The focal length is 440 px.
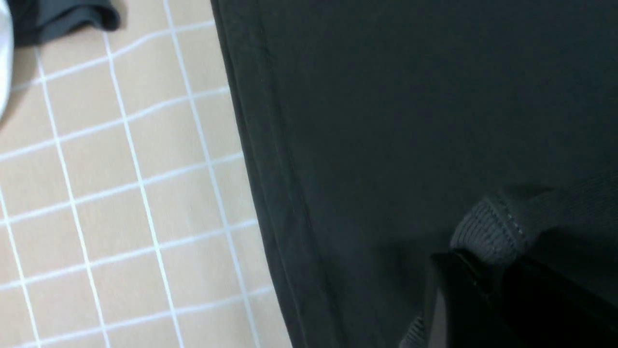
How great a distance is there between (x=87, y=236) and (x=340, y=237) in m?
0.160

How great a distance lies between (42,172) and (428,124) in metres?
0.240

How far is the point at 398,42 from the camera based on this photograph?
240 millimetres

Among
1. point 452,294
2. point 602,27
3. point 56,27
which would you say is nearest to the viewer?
point 452,294

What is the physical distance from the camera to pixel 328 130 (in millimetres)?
248

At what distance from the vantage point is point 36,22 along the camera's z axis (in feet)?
0.880

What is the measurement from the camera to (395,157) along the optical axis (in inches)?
9.48

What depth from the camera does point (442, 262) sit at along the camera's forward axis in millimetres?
108

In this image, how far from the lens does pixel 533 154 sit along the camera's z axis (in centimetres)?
22.9

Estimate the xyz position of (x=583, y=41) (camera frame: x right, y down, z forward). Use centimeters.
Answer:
(14.0, -7.1, 22.5)

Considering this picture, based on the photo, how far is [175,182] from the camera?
0.264 meters

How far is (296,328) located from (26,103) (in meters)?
0.222

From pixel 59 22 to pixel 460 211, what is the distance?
259mm

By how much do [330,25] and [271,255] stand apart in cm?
13.6

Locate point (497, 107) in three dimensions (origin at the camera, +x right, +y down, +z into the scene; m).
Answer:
(0.099, -0.038, 0.232)

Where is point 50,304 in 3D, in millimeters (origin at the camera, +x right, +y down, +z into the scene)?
(-166, 80, 280)

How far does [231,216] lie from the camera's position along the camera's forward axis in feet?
0.849

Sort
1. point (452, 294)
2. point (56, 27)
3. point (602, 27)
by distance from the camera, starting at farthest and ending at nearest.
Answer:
point (56, 27) > point (602, 27) > point (452, 294)

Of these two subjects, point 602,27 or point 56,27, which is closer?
point 602,27

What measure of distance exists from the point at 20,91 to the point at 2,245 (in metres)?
0.101

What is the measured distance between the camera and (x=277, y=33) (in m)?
0.252

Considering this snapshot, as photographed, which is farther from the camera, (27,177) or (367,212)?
(27,177)

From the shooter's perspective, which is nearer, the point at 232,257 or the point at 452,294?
the point at 452,294
